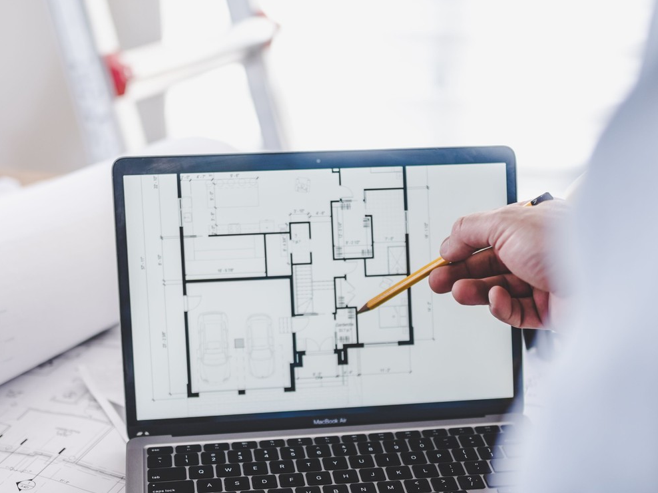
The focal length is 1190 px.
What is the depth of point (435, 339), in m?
0.949
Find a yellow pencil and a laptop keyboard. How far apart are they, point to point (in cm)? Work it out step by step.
Yellow pencil: at (424, 271), depth ≈ 91.2 cm
Laptop keyboard: at (327, 476), depth ≈ 86.1 cm
Difference across the image ≈ 16.9 cm
Depth difference = 91.2 - 86.1 = 5.1 cm
Total distance = √(difference across the image² + depth difference²) = √(16.9² + 5.1²) = 17.7 cm
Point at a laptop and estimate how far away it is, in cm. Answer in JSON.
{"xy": [305, 377], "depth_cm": 93.2}
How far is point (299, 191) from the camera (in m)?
0.935
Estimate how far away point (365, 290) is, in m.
0.941
